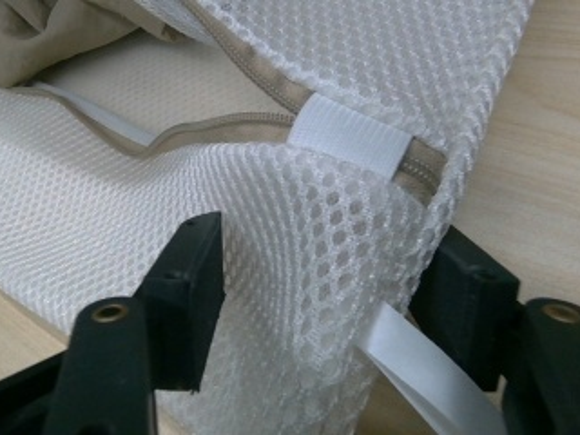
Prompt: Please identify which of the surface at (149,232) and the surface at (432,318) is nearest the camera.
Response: the surface at (432,318)

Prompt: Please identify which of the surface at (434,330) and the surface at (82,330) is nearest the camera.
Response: the surface at (82,330)

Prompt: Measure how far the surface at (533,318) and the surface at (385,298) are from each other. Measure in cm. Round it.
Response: 3 cm

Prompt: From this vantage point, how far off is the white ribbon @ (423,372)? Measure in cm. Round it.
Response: 8 cm

